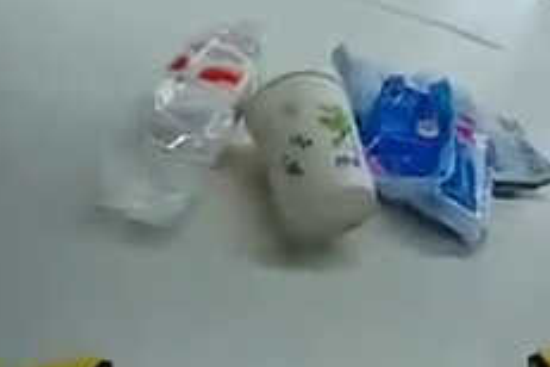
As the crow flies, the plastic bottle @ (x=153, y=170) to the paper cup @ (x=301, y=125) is nine centimetres.
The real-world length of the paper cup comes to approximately ten centimetres.
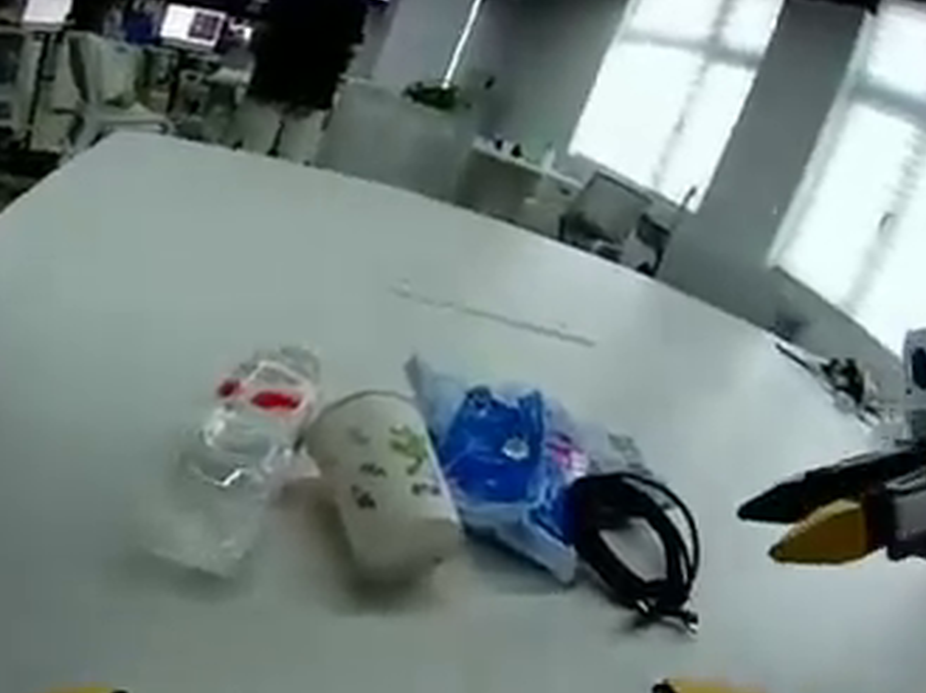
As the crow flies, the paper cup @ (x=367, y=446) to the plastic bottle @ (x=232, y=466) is seven centimetres.
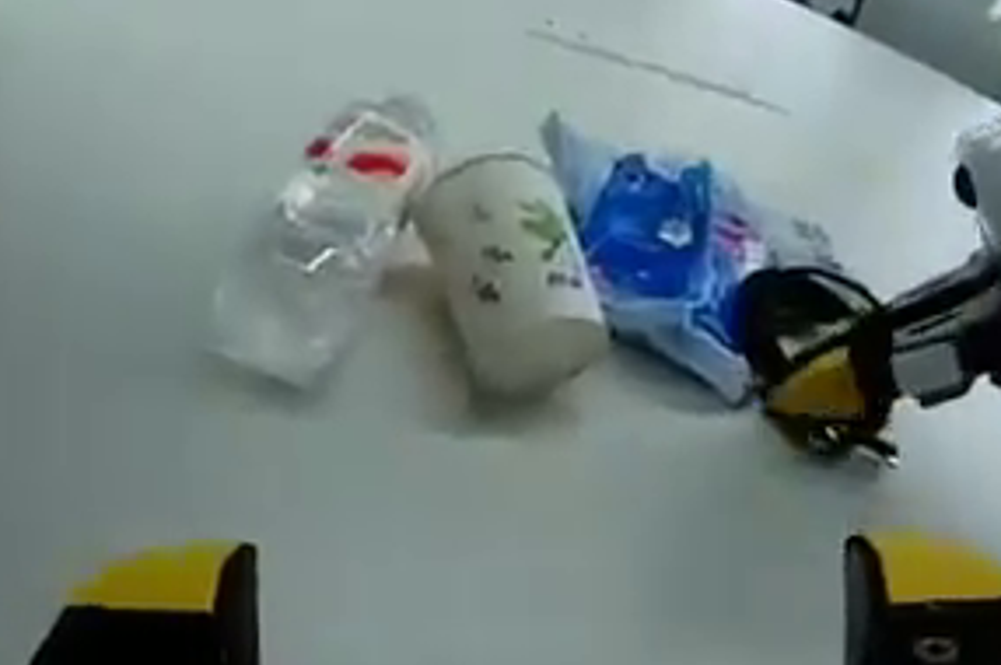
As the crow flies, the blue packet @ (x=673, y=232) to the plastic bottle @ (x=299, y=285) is twenty centimetres.
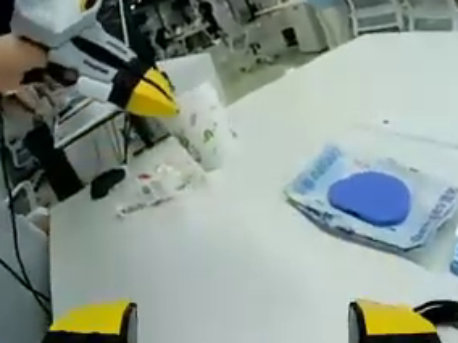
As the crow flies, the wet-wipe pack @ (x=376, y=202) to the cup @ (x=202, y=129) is twenty-one centimetres.
